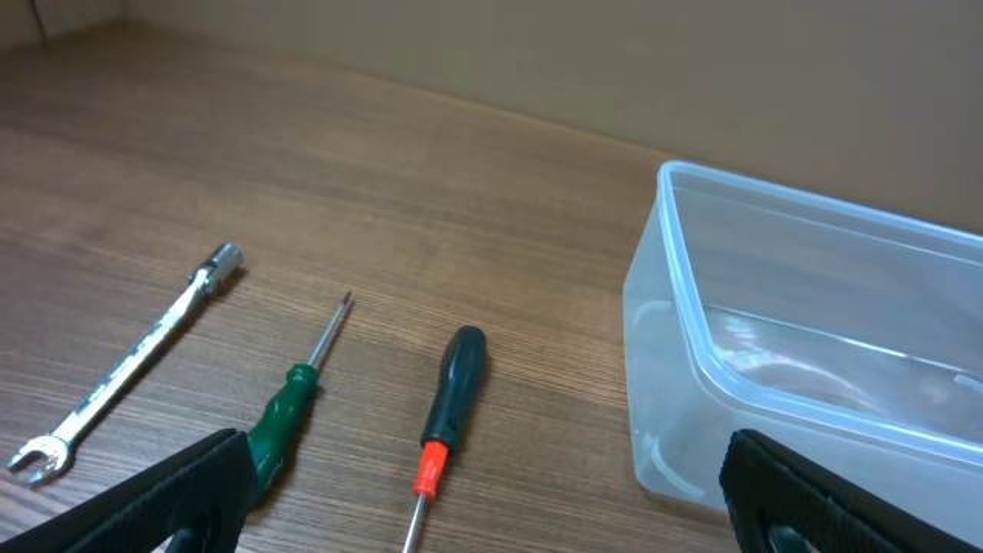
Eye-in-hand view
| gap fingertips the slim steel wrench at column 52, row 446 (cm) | 21.6 |
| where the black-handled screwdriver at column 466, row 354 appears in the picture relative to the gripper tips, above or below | above |
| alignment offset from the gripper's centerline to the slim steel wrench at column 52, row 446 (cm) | 18.2 left; 8.1 down |
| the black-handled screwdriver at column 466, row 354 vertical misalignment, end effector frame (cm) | 8.3 down |
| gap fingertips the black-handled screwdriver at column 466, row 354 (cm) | 17.5 |
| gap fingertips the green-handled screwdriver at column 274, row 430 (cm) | 16.2 |
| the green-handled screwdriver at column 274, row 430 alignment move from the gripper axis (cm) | 9.6 left; 8.6 down |
